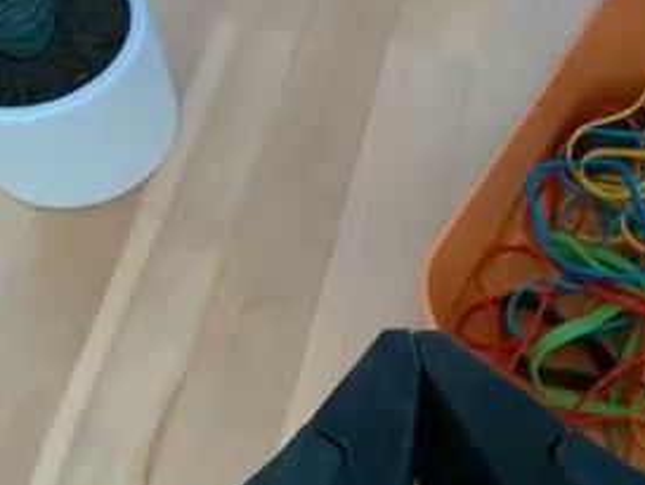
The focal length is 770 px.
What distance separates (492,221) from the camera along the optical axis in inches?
12.92

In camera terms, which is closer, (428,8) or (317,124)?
(317,124)

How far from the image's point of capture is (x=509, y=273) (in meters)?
0.338

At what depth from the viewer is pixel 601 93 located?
37.7 cm

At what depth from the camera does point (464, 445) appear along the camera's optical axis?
0.250ft

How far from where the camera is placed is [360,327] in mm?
333

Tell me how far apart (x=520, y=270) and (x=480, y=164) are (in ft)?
0.198

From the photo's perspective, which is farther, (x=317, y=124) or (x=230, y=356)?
(x=317, y=124)

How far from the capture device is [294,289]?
0.343 meters

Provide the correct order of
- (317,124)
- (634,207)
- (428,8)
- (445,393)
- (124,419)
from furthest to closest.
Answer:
(428,8), (317,124), (634,207), (124,419), (445,393)

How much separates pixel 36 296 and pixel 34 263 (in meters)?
0.017

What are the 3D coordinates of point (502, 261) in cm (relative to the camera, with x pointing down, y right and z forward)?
(0.9, 8.0, 34.0)

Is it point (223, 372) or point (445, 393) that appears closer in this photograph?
point (445, 393)

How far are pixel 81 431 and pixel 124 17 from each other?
17.5cm

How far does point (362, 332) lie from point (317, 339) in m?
0.020

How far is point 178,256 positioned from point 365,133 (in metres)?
0.109

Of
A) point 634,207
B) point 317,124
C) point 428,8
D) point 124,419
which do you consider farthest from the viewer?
point 428,8

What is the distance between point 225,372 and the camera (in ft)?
1.072

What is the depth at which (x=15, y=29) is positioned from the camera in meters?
0.298

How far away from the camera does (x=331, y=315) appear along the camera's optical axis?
33.7cm

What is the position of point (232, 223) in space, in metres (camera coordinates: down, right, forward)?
(-0.009, -0.042, 0.359)

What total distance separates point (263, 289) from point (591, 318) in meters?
0.141

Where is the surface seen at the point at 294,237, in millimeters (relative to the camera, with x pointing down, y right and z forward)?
(-2, -13, 355)
